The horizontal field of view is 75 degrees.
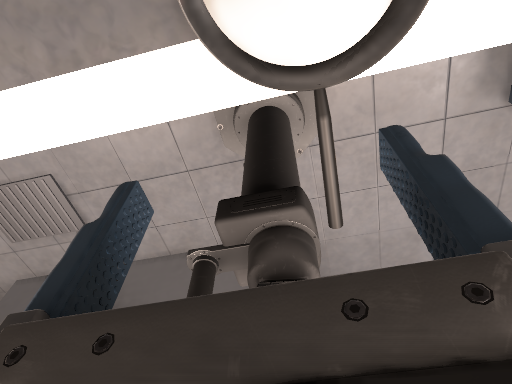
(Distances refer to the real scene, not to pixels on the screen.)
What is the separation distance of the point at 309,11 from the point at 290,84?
95mm

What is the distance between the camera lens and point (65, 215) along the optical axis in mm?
1780

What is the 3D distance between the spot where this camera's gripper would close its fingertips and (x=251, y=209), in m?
0.561

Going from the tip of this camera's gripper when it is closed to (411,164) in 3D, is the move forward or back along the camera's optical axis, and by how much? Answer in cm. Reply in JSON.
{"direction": "back", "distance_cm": 4.0}

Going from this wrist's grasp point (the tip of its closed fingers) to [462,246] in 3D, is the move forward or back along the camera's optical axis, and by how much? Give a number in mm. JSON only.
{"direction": "back", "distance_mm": 72}

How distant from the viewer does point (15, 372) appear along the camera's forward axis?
0.220 ft

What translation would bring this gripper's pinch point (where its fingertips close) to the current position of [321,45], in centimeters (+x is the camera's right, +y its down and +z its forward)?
(8.6, -18.4, 28.2)

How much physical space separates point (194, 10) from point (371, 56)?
0.214 meters

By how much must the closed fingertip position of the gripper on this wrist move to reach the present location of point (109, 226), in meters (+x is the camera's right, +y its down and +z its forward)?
(-0.057, 0.022, -0.026)

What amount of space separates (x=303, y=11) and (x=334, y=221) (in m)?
0.282

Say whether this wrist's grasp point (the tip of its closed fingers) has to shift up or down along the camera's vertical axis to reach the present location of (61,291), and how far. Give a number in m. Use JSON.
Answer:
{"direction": "down", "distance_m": 0.040}

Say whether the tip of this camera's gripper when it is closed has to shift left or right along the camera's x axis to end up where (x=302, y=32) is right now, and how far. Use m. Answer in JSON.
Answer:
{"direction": "right", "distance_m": 0.060}

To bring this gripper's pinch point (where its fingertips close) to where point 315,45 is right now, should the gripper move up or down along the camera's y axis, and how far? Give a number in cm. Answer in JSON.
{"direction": "up", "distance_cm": 18.4}

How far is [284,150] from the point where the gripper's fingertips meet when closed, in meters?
0.859

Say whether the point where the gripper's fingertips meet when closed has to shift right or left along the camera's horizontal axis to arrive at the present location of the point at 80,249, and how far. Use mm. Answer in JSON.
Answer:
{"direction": "left", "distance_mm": 64}

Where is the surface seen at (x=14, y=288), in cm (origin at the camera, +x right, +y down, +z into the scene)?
(-149.2, 59.6, 204.7)

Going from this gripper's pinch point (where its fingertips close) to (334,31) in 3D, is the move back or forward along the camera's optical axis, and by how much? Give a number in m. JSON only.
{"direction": "forward", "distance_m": 0.272}

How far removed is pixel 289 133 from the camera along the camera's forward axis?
115.9 centimetres

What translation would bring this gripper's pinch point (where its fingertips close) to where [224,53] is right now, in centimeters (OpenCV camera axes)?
(-3.8, -15.9, 24.7)

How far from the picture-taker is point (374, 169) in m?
1.603
